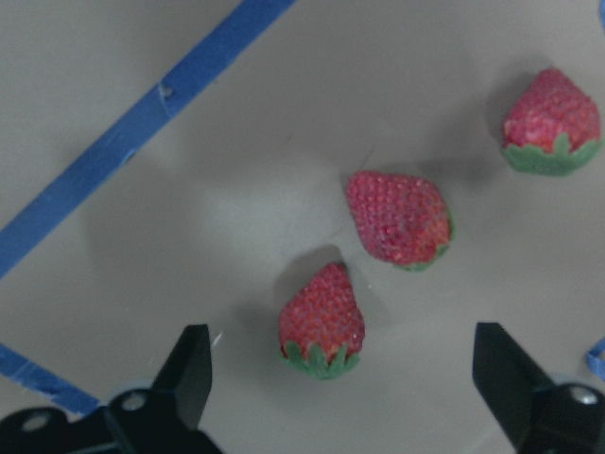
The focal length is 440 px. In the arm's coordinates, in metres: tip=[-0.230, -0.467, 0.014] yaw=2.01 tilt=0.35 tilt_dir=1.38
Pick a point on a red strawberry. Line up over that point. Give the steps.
Red strawberry: at (400, 213)
Going straight down, the gripper lands at: (341, 332)
Gap right in the image ≈ 0.017 m
Gap up in the image ≈ 0.047 m
Image right, in the arm's axes = (cos(yaw), sin(yaw)) = (cos(2.01), sin(2.01)) = (-0.425, 0.905)
Image up, in the arm's axes = (-sin(yaw), cos(yaw)) = (-0.905, -0.425)
Move = gap right * image right + gap up * image up = 0.017 * (-0.425, 0.905) + 0.047 * (-0.905, -0.425) = (-0.050, -0.005) m
Target = tip + move = (-0.230, -0.467) + (-0.050, -0.005) = (-0.280, -0.472) m
Length of the move = sqrt((-0.050)^2 + (-0.005)^2) = 0.050 m
Lined up to begin with (within 0.02 m)? 0.050 >= 0.02, so no
